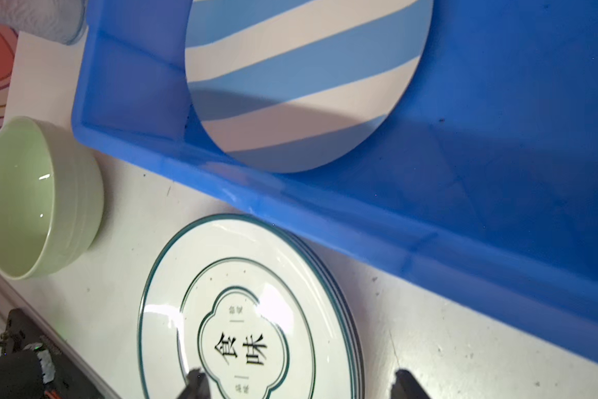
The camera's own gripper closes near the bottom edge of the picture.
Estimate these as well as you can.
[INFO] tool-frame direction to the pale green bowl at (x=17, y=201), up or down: down
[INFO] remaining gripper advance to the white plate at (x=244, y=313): 14.3 centimeters
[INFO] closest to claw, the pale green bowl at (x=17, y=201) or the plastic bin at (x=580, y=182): the plastic bin
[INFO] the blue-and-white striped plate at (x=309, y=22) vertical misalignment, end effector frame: up by 7.7 centimeters
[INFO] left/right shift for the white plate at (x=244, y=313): left by 4.3 centimeters
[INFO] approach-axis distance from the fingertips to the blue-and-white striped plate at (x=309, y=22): 20.9 centimeters
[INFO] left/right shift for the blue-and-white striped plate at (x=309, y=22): right by 0.9 centimeters
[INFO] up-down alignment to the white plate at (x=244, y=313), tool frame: down by 11.5 centimeters
